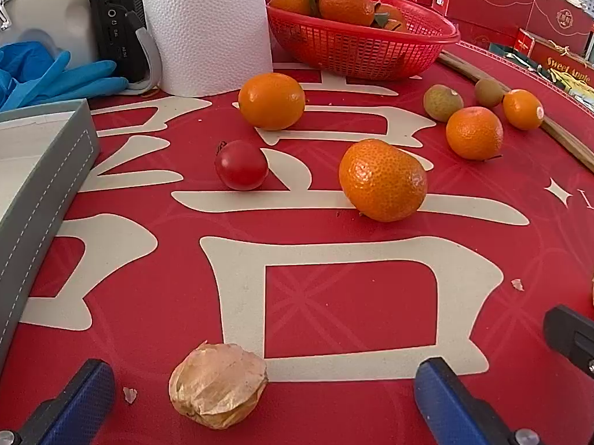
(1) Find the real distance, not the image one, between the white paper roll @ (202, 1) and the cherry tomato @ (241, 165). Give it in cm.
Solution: 11.6
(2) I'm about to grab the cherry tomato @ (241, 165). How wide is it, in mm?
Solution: 22
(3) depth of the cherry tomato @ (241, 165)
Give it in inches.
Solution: 6.0
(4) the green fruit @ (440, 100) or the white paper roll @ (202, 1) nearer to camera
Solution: white paper roll
